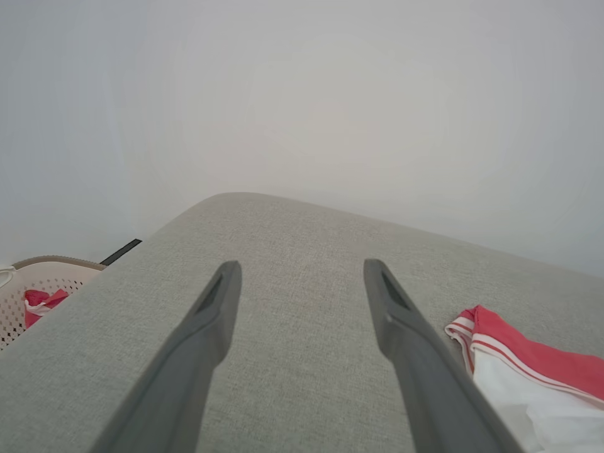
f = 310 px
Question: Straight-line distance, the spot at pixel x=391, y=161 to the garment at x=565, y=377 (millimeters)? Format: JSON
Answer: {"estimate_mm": 417}

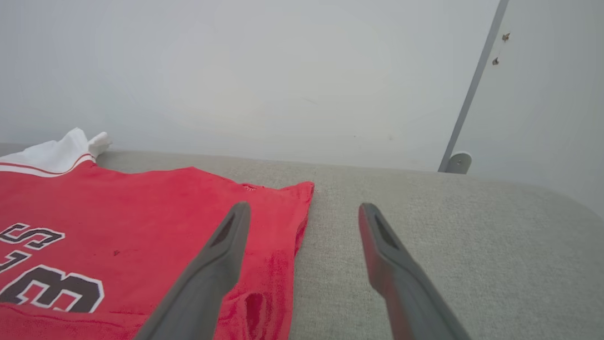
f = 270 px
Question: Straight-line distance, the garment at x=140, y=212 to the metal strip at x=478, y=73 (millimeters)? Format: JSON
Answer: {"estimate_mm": 510}

